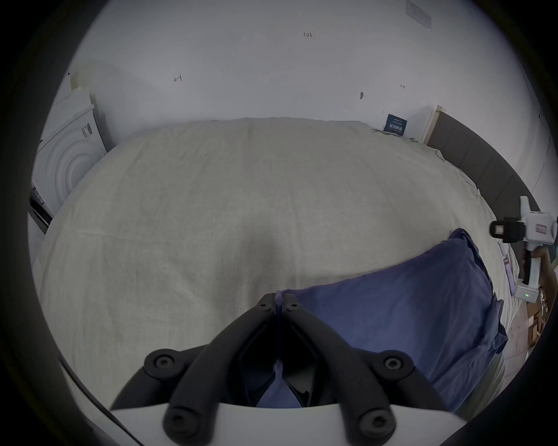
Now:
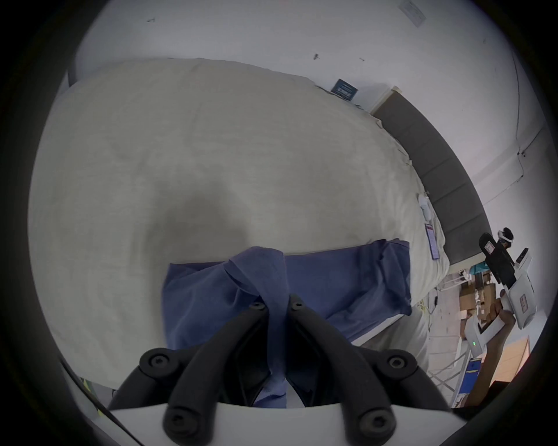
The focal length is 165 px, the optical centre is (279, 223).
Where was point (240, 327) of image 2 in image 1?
on the gripper
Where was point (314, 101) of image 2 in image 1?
[389, 155]
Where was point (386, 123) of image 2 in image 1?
[445, 152]
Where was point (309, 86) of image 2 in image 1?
[369, 132]
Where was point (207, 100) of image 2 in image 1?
[296, 186]
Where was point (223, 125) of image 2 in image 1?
[339, 231]
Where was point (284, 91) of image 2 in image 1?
[359, 149]
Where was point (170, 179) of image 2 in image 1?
hidden
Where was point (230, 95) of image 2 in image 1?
[318, 172]
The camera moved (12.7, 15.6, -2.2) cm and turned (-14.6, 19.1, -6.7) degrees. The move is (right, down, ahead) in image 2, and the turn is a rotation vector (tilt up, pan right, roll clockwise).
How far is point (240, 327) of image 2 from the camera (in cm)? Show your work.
In image 1: it moves with the camera, so can't triangulate
Depth by eye: about 6.9 cm
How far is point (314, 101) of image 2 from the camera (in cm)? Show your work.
In image 1: (389, 155)
Lens distortion: too large to triangulate
Depth by eye: about 54.7 cm
